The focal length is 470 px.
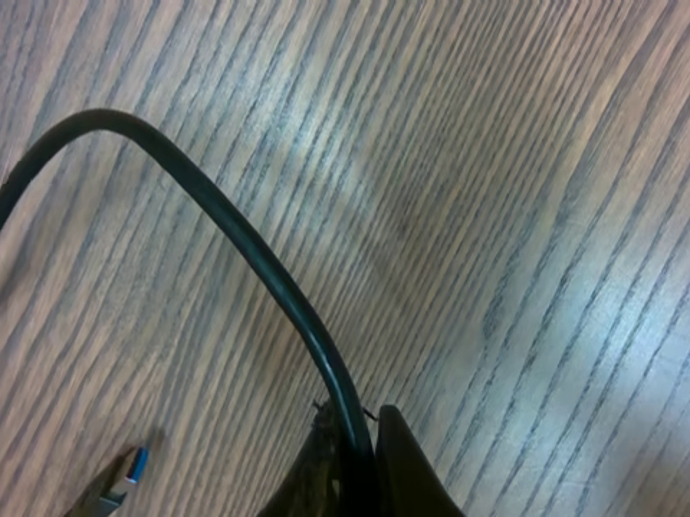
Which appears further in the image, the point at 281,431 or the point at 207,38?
the point at 281,431

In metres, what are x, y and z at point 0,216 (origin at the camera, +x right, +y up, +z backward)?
(-0.114, 0.014, -0.161)

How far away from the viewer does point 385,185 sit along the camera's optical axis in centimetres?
15.4

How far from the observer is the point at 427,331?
0.162 metres

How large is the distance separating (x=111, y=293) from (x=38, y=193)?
1.60 inches

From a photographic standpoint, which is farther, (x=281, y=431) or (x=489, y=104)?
(x=281, y=431)

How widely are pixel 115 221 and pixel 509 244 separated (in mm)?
133

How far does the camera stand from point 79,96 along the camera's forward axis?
0.155 meters

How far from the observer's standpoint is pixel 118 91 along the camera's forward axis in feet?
0.504

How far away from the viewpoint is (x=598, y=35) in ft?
0.468

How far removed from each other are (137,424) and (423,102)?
0.498ft

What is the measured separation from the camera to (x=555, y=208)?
0.500ft

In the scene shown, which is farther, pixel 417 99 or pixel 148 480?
pixel 148 480

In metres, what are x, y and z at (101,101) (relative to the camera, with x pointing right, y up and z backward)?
(-0.078, 0.051, -0.155)

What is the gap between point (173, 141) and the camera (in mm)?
156

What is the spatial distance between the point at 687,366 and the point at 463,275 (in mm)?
88

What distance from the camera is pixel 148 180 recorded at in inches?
6.23

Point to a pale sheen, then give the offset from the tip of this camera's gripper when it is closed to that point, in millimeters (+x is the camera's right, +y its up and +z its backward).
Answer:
(334, 151), offset (-9, 70, -59)
